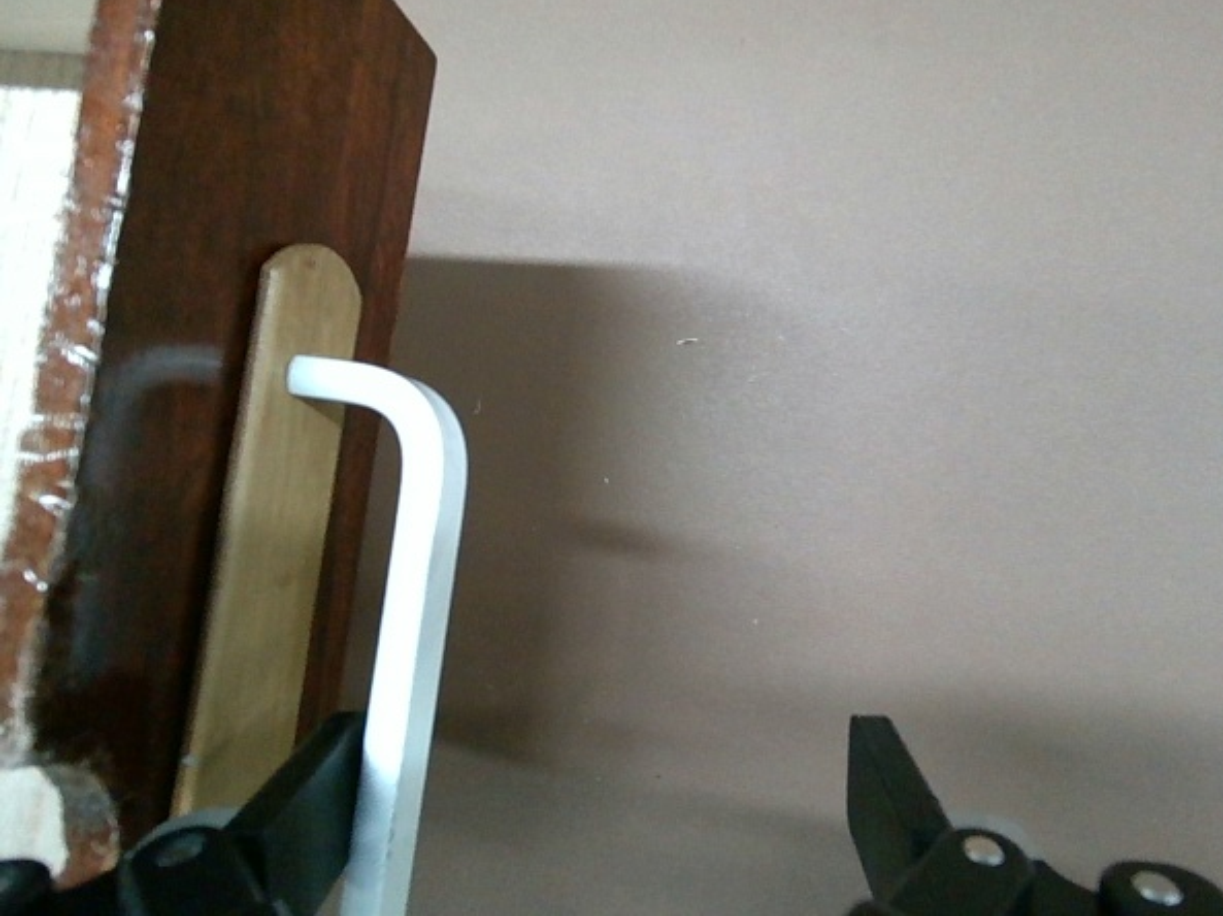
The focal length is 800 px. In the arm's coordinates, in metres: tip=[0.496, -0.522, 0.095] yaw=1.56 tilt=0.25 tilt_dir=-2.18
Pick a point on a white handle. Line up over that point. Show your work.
White handle: at (434, 481)
Going straight down, the gripper lands at: (703, 630)
Offset right in the picture ≈ -0.022 m
Offset up in the picture ≈ 0.053 m
Picture right, in the arm's axes = (cos(yaw), sin(yaw)) = (cos(1.56), sin(1.56)) = (0.011, 1.000)
Picture up, in the arm's axes = (-sin(yaw), cos(yaw)) = (-1.000, 0.011)
Move = offset right × picture right + offset up × picture up = -0.022 × (0.011, 1.000) + 0.053 × (-1.000, 0.011) = (-0.053, -0.021) m
New position = tip + move = (0.496, -0.522) + (-0.053, -0.021) = (0.443, -0.543) m
Length of the move = √((-0.053)² + (-0.021)²) = 0.057 m
Lined up before the move (within 0.02 m)? 0.057 ≥ 0.02, so no
